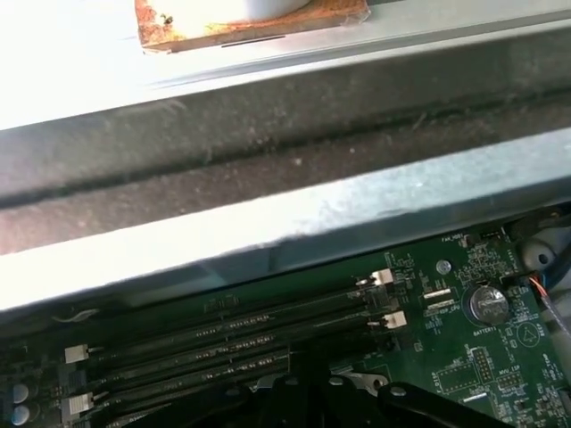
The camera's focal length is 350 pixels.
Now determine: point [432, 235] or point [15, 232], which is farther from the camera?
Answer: point [432, 235]
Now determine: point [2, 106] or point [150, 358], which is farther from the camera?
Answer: point [2, 106]
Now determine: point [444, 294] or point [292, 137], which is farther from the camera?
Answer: point [444, 294]
